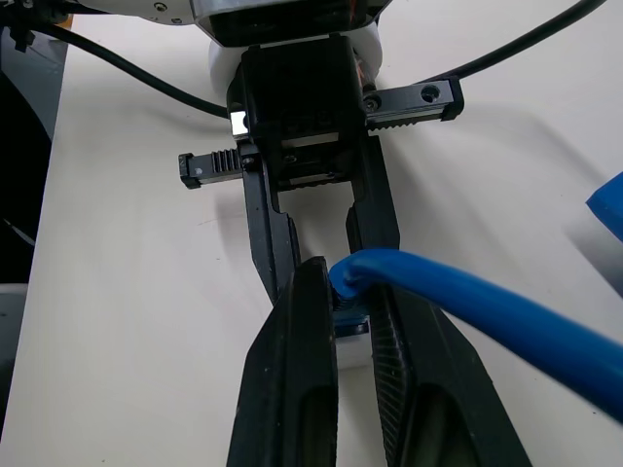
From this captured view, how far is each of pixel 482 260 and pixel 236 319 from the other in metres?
0.111

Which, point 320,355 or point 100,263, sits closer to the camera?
point 320,355

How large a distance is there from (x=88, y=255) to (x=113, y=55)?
0.105 meters

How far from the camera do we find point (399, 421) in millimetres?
65

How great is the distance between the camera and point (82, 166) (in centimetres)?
21.6

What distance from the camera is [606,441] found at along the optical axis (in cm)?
12.9

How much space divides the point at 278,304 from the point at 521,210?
151 millimetres

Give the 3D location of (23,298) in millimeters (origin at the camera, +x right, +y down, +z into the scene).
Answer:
(-136, 31, 182)

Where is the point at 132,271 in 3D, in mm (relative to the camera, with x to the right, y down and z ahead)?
(-82, 18, 179)

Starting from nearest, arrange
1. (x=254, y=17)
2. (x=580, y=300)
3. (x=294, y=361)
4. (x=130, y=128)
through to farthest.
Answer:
(x=294, y=361), (x=254, y=17), (x=580, y=300), (x=130, y=128)

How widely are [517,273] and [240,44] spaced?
0.143 metres

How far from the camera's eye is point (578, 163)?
190 millimetres

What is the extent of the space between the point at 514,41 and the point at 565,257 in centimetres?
10.5

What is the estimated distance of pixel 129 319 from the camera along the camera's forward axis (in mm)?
167

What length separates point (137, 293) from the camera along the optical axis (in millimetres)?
173

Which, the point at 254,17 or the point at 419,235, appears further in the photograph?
the point at 419,235

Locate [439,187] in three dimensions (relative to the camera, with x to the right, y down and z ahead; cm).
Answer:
(6.5, -2.3, 18.9)

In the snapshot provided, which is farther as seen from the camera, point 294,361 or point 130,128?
point 130,128

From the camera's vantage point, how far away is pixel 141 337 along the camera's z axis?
0.163m

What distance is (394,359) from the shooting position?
2.66 inches

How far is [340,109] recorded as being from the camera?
0.120 m

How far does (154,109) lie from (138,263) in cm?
10.1

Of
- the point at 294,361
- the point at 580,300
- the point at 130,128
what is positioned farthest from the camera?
the point at 130,128
